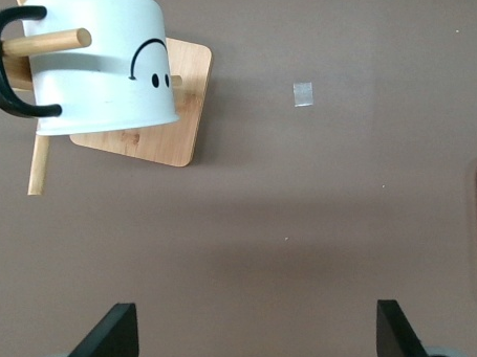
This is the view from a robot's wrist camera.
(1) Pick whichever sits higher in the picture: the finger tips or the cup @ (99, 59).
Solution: The cup @ (99, 59) is higher in the picture.
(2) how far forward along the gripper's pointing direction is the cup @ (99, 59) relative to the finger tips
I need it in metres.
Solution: Looks like 0.090 metres.
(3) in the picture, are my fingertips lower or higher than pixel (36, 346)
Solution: In the picture, the fingertips appear higher than pixel (36, 346).
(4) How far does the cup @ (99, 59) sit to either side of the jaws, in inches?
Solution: 4.0 inches left, more or less.
